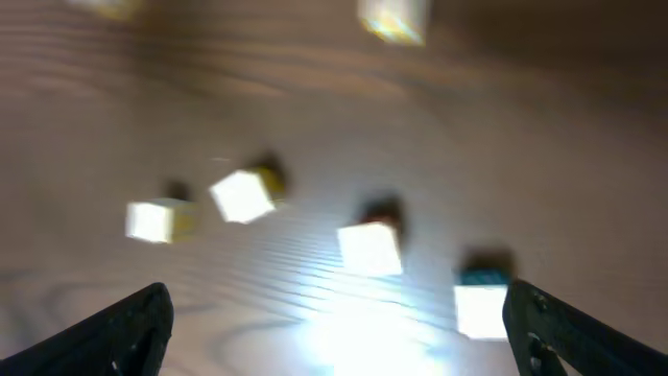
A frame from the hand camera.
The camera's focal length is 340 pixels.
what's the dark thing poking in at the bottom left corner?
a black gripper finger
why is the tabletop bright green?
it isn't, it's brown
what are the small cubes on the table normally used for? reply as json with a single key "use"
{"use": "stacking and building as toy blocks"}
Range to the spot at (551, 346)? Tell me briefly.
7.6 cm, roughly.
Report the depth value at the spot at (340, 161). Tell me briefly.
Roughly 25.9 cm from the viewpoint.
